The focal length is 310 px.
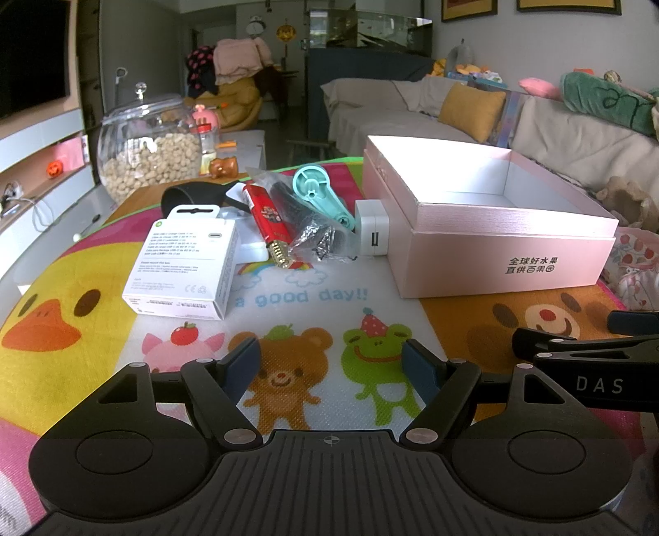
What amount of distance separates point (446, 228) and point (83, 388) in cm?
23.7

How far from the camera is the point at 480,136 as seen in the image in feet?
3.746

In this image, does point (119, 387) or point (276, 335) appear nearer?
point (119, 387)

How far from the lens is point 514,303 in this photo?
19.6 centimetres

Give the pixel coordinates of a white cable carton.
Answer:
(185,264)

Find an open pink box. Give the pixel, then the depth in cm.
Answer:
(506, 243), 17.8 cm

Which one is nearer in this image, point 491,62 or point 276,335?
point 276,335

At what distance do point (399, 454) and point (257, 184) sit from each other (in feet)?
0.855

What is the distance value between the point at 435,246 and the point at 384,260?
0.065 m

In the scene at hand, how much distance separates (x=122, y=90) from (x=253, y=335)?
3738 millimetres

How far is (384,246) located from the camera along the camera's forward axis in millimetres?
237

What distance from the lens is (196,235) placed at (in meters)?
0.196

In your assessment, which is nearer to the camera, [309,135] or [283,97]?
[309,135]

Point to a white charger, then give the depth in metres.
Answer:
(372,233), 0.230 metres

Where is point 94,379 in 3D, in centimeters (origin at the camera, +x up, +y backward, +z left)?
(-6.3, -13.4, 13.9)

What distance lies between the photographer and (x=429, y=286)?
196 millimetres

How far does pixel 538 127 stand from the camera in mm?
901

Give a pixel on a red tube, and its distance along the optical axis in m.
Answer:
(268, 217), 0.230 m

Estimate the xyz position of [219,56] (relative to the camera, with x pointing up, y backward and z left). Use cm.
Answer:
(173.8, -192.0, 89.3)

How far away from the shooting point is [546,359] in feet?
0.348

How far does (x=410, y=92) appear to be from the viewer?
180.5cm
